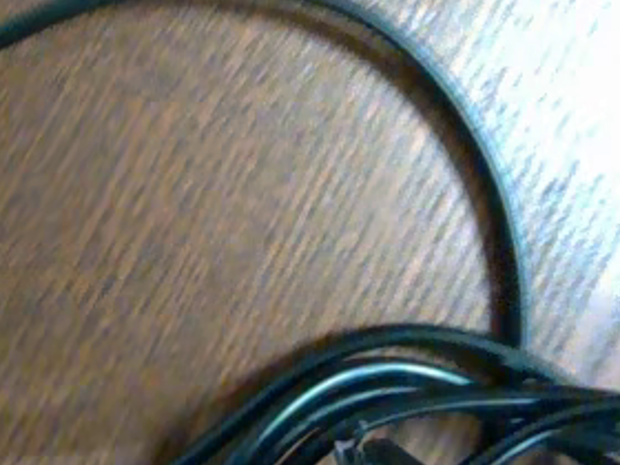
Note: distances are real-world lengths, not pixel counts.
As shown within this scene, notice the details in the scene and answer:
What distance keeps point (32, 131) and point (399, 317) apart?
6.4cm

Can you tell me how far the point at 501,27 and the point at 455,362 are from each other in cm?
5.4

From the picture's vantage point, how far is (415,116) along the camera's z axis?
0.120 meters

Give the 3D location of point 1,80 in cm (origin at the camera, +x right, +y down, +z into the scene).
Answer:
(-4.7, -2.3, 10.4)

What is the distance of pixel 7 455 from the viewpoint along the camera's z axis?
0.337 feet

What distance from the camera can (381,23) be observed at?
11.6cm

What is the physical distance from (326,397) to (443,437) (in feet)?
0.069

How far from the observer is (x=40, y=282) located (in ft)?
0.343

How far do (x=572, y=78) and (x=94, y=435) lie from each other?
9.4 centimetres

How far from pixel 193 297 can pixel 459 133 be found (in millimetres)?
49

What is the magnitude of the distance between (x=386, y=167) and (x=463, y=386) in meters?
0.035

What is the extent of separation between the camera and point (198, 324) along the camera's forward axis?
110 millimetres

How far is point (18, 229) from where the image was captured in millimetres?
104

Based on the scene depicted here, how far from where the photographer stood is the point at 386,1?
0.390 feet

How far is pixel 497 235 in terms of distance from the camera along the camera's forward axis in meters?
0.122

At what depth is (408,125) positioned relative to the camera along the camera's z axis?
119 mm

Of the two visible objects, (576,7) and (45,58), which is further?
(576,7)

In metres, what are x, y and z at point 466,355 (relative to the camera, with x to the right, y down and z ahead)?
(0.023, 0.019, 0.119)

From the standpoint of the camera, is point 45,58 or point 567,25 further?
point 567,25

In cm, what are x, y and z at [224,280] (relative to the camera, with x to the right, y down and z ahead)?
(-1.3, 0.7, 11.1)
